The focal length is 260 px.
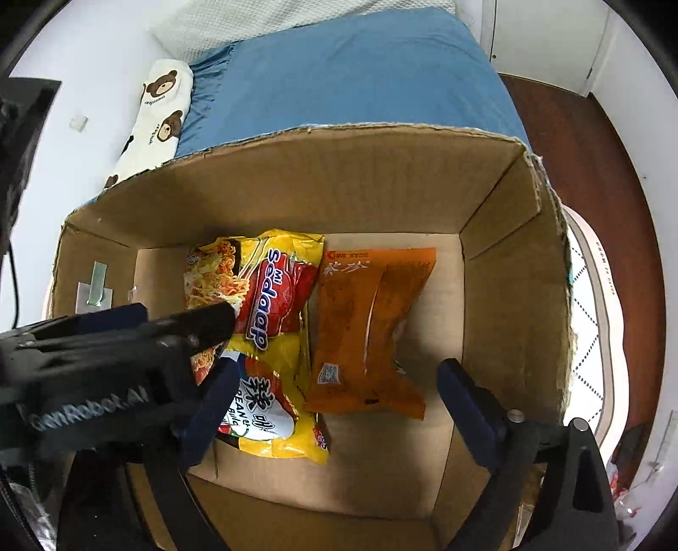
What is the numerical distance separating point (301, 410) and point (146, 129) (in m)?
1.21

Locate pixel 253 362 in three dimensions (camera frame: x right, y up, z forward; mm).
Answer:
(-50, -45, 146)

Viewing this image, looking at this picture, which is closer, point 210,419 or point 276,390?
point 210,419

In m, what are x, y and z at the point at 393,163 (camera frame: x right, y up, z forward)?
(0.023, 0.050, 0.097)

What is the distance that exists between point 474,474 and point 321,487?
11.8 centimetres

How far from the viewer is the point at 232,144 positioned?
0.09 m

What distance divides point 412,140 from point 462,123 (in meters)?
0.59

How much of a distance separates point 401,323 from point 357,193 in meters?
0.07

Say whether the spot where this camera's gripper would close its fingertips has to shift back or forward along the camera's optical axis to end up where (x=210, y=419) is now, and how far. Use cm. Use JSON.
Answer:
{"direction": "back", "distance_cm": 5.4}

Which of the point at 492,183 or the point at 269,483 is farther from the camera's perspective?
the point at 269,483

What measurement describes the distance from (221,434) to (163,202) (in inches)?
6.64

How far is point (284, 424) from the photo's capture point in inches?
5.83

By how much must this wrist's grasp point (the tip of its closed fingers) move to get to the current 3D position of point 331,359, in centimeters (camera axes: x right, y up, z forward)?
(-0.5, -0.5, 1.6)

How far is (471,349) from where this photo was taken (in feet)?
0.47

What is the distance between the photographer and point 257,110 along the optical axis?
66.6cm

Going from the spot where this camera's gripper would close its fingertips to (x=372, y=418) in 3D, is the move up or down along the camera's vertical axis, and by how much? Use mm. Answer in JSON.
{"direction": "down", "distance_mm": 55}

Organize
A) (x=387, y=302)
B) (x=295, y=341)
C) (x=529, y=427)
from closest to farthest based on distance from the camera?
(x=529, y=427)
(x=387, y=302)
(x=295, y=341)

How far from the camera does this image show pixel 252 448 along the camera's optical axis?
0.516 ft

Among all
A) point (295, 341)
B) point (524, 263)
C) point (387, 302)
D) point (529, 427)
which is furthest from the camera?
point (295, 341)

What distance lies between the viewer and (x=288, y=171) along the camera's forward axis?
0.345 feet

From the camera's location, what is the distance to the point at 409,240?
0.561 feet

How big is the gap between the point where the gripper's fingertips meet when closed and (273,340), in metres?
0.05

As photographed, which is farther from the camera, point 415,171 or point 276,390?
point 276,390

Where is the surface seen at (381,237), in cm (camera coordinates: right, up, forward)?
(3.0, 3.3, 17.4)

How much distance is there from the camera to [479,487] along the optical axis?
0.316 feet

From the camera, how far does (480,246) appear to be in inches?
5.27

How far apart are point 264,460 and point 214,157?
0.21m
